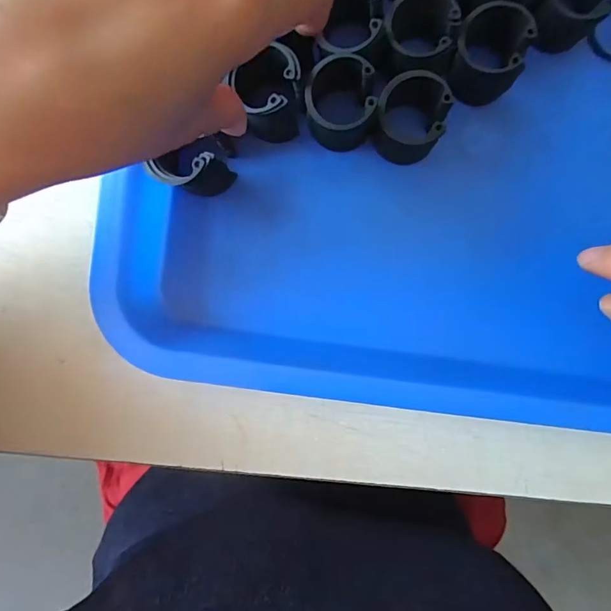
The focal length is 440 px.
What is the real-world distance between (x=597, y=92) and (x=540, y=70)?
0.123 ft

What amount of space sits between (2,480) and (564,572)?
1.24 metres

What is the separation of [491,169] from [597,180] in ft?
0.20

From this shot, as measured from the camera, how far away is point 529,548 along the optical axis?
106.3cm

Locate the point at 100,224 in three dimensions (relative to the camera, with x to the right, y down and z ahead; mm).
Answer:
(-99, -39, 212)

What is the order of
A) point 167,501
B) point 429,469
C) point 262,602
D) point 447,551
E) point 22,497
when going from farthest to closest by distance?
point 22,497
point 167,501
point 429,469
point 447,551
point 262,602

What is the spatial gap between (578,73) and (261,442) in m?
0.28

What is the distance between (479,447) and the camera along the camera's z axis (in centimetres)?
26.5

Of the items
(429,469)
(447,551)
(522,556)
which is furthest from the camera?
(522,556)

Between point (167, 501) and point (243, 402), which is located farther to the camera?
point (167, 501)

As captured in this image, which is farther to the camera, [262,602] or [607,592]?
[607,592]

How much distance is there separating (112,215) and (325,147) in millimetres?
120

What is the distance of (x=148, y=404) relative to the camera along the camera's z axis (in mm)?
258

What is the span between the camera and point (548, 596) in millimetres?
1020

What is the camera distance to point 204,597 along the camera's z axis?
0.19m

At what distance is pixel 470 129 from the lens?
0.25 m

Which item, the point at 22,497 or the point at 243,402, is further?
the point at 22,497

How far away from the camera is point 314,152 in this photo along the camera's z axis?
24.9 centimetres

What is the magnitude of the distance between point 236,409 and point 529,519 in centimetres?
111.1

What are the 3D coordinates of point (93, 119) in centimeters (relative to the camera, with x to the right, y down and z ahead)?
(-5.4, -4.8, 11.2)

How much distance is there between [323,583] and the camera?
0.663ft

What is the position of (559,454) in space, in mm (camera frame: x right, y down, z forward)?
(155, 91, 267)

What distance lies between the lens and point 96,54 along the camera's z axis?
0.339 feet
